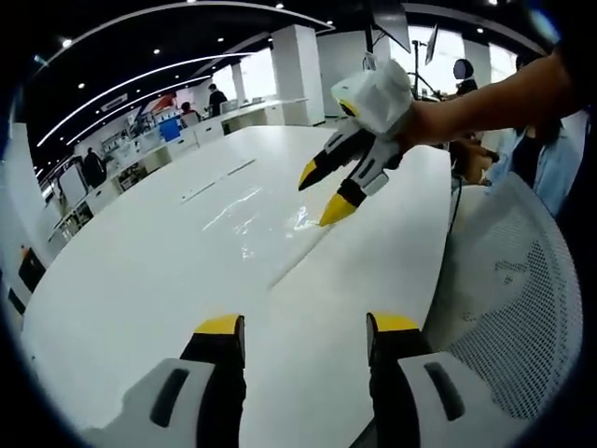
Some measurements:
**Question:** I'd like the distance from the camera to the spot at pixel (431, 217). Measure in centimeters. Reply in plain English.
**Answer:** Estimated at 31 cm.

**Question:** Along the viewing direction, how far away is the spot at pixel (283, 343), in centimeters? Reply in plain English.
**Answer:** Its depth is about 19 cm.

**Question:** Find the difference in distance from the camera, the spot at pixel (419, 268) versus the spot at pixel (343, 105). Measure in centimeters. Reply in plain English.
**Answer:** 6 cm, approximately.

**Question:** depth from camera for the spot at pixel (254, 322)
Measure in centimeters. Reply in plain English.
**Answer:** 21 cm from the camera.

**Question:** Tell me the distance between the camera and the spot at pixel (395, 218). Measure in centimeters. Reply in plain English.
**Answer:** 32 cm, roughly.

**Question:** The spot at pixel (419, 268) and the spot at pixel (431, 217): distance, in centimeters? Reply in plain English.
**Answer:** Somewhere around 13 cm.

**Question:** The spot at pixel (159, 325) — depth, in centimeters? Reply in plain English.
**Answer:** About 20 cm from the camera.

**Question:** Estimate the distance that separates the spot at pixel (395, 218) and the spot at pixel (254, 322). Measure in centimeters. Reply in plain English.
**Answer:** Close to 28 cm.

